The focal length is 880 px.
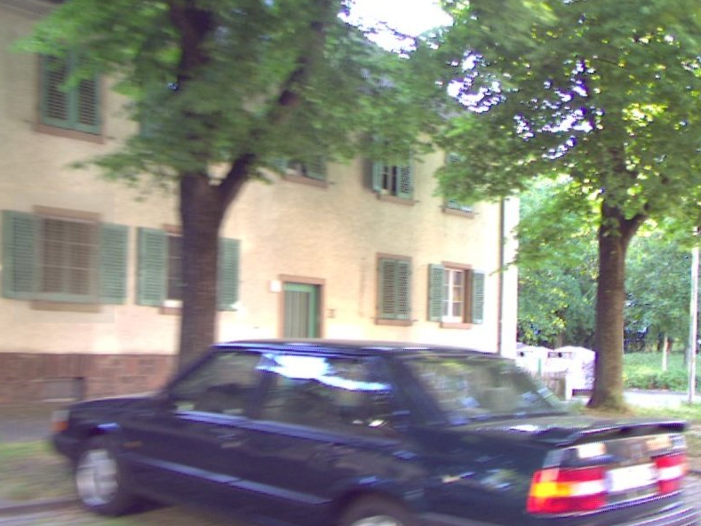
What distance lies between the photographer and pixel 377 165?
66.2ft

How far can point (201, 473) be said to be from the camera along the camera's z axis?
5725 millimetres

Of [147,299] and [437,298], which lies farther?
[437,298]

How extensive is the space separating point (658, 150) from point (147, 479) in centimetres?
944

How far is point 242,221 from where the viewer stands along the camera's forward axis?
684 inches

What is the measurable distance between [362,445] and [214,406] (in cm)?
144

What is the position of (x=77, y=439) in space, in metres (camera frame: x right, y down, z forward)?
(-2.18, 1.36, 6.78)

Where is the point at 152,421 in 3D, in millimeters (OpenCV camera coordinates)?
(-1401, 1077, 6057)

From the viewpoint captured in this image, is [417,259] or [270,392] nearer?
[270,392]

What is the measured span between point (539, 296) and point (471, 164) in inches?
1221

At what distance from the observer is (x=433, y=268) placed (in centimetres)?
2197

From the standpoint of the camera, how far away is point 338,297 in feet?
63.7

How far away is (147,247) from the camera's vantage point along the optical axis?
15.5 meters

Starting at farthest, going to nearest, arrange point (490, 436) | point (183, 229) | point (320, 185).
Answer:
point (320, 185), point (183, 229), point (490, 436)

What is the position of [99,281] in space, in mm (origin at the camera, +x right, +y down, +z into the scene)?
(-4300, 286, 14738)

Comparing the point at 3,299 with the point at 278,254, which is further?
the point at 278,254

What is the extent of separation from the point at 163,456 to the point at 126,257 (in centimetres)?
958

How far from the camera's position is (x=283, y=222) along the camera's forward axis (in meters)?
18.2

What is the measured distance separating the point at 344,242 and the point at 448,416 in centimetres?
1504

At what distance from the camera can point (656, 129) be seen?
15.8 m

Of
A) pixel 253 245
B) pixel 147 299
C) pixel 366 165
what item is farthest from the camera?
pixel 366 165

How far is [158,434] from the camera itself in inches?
237

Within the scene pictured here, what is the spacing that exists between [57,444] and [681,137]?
376 inches
